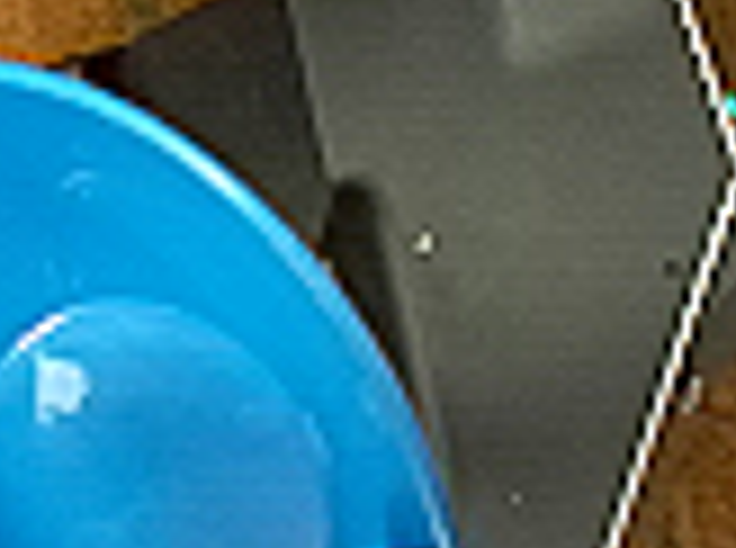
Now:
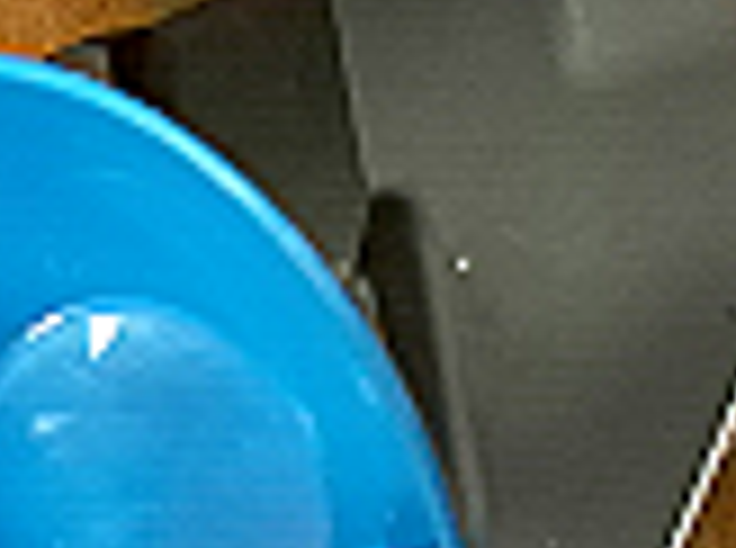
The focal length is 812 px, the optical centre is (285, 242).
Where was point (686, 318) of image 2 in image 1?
[625, 280]
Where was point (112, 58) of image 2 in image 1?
[85, 74]
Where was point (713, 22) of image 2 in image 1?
[632, 6]
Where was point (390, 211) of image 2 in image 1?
[353, 201]
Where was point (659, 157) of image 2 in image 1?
[592, 132]
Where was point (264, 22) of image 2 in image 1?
[229, 35]
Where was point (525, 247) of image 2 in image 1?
[475, 224]
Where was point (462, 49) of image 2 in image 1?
[409, 46]
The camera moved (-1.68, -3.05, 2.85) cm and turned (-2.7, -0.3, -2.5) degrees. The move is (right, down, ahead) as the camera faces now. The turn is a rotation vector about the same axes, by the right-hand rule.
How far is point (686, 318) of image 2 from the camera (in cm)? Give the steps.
Same point in image 1: (625, 280)
Lens distortion: small
Without the rotation = (625, 280) rotated by (2.7, 0.3, 2.5) degrees = (628, 257)
Disparity in y = 257 - 318 = -61 px
Pixels from centre = 257 - 242 = 15 px
Depth = (focal length * move down - pixels from centre * move ahead) / disparity = (812 * (-3.05) - 15 * 2.85) / (-61) = (-2476.6 - 42.75) / (-61) = -2519.35 / (-61) = 41.3 cm
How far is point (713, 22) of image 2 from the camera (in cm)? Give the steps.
Same point in image 1: (632, 6)
Lens distortion: small
Without the rotation = (632, 6) rotated by (2.7, 0.3, 2.5) degrees = (653, -21)
Disparity in x = 653 - 713 = -60 px
Pixels from centre = 653 - 285 = 368 px
Depth = (focal length * move right - pixels from centre * move ahead) / disparity = (812 * (-1.68) - 368 * 2.85) / (-60) = (-1364.16 - 1048.8) / (-60) = -2412.96 / (-60) = 40.2 cm
